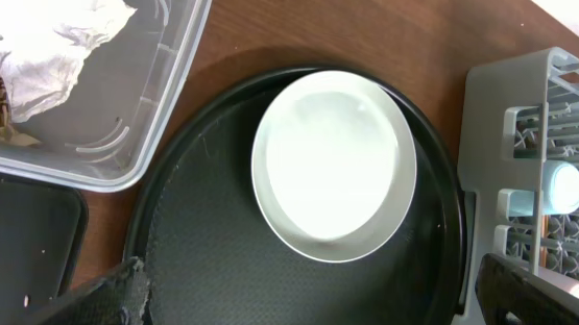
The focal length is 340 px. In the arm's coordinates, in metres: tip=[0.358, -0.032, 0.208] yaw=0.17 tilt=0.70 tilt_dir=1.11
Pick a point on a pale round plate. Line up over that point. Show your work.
Pale round plate: pixel (334, 163)
Going straight down, the gripper lands at: (201, 213)
Offset right in the image ≈ 0.130 m
Offset up in the image ≈ 0.050 m
Image right, in the arm's axes = (cos(yaw), sin(yaw)) = (cos(0.17), sin(0.17)) = (0.986, 0.169)
Image up, in the arm's axes = (-sin(yaw), cos(yaw)) = (-0.169, 0.986)
Move = offset right * image right + offset up * image up = 0.130 * (0.986, 0.169) + 0.050 * (-0.169, 0.986) = (0.120, 0.071) m
Goal = tip + move = (0.358, -0.032) + (0.120, 0.071) = (0.478, 0.039) m
Length of the move = sqrt(0.120^2 + 0.071^2) = 0.139 m
Already lined up (within 0.02 m)? 0.139 >= 0.02, so no
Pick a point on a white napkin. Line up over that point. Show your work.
White napkin: pixel (54, 15)
Going straight down, the gripper lands at: (201, 213)
Offset right in the image ≈ -0.105 m
Offset up in the image ≈ 0.137 m
Image right, in the arm's axes = (cos(yaw), sin(yaw)) = (cos(0.17), sin(0.17)) = (0.986, 0.169)
Image up, in the arm's axes = (-sin(yaw), cos(yaw)) = (-0.169, 0.986)
Move = offset right * image right + offset up * image up = -0.105 * (0.986, 0.169) + 0.137 * (-0.169, 0.986) = (-0.127, 0.117) m
Goal = tip + move = (0.358, -0.032) + (-0.127, 0.117) = (0.231, 0.085) m
Length of the move = sqrt((-0.127)^2 + 0.117^2) = 0.173 m
Already lined up (within 0.02 m)? 0.173 >= 0.02, so no
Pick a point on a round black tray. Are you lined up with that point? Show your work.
Round black tray: pixel (239, 290)
Going straight down, the gripper lands at: (201, 213)
Offset right in the image ≈ 0.035 m
Offset up in the image ≈ -0.068 m
Image right, in the arm's axes = (cos(yaw), sin(yaw)) = (cos(0.17), sin(0.17)) = (0.986, 0.169)
Image up, in the arm's axes = (-sin(yaw), cos(yaw)) = (-0.169, 0.986)
Move = offset right * image right + offset up * image up = 0.035 * (0.986, 0.169) + (-0.068) * (-0.169, 0.986) = (0.046, -0.061) m
Goal = tip + move = (0.358, -0.032) + (0.046, -0.061) = (0.404, -0.093) m
Length of the move = sqrt(0.046^2 + (-0.061)^2) = 0.076 m
Lined up (within 0.02 m)? 0.076 >= 0.02, so no
